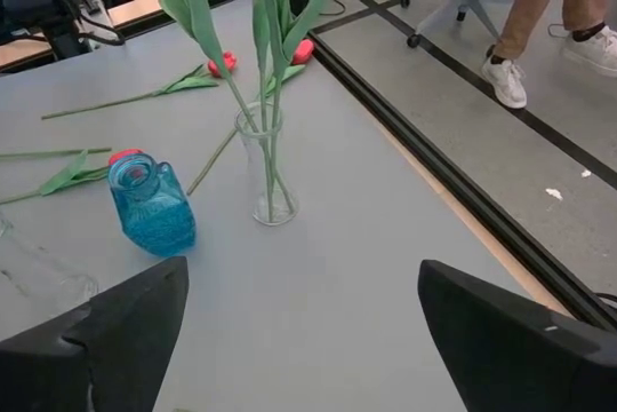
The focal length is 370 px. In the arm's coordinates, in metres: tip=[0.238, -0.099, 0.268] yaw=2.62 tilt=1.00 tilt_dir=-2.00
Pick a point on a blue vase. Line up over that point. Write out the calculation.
Blue vase: pixel (152, 206)
Where the gripper would land: (326, 409)
Gap right in the image ≈ -0.146 m
Gap up in the image ≈ 0.156 m
Image right, in the arm's axes = (cos(yaw), sin(yaw)) = (cos(2.62), sin(2.62)) = (-0.867, 0.498)
Image up, in the arm's axes = (-sin(yaw), cos(yaw)) = (-0.498, -0.867)
Move = gap right × image right + gap up × image up = -0.146 × (-0.867, 0.498) + 0.156 × (-0.498, -0.867) = (0.049, -0.208) m
Goal = tip + move = (0.238, -0.099) + (0.049, -0.208) = (0.287, -0.307) m
Distance to move = √(0.049² + (-0.208)²) = 0.214 m
Lined up to begin with (within 0.02 m)? 0.214 ≥ 0.02, so no
